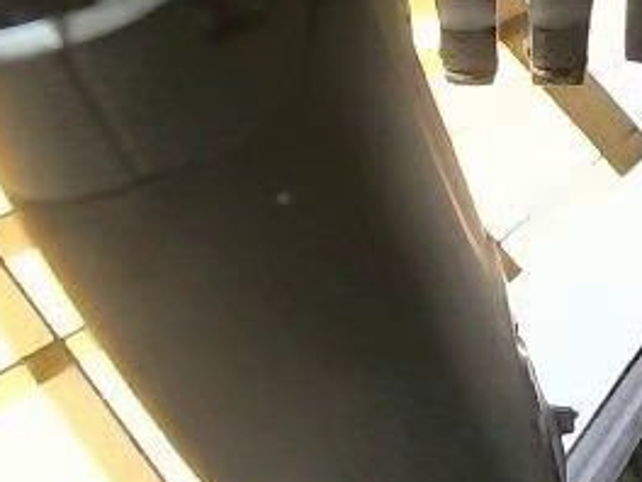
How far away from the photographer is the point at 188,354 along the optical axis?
70 mm

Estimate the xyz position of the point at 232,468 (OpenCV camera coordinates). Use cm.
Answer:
(-0.8, 2.2, 7.7)

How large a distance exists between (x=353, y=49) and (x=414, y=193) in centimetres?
1.4

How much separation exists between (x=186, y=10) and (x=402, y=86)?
0.060 feet

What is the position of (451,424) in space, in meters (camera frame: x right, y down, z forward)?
(0.013, 0.018, 0.075)

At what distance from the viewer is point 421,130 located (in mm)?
65

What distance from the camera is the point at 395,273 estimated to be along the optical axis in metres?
0.065

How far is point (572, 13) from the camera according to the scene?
16.5 centimetres

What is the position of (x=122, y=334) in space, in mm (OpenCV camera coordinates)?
(-17, 8, 71)

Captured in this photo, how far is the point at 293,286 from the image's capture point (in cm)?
6.5

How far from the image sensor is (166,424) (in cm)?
7.6

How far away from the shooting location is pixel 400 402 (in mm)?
72

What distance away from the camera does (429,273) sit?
66 mm

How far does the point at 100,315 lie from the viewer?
0.071 metres

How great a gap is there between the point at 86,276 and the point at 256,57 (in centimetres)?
2.5
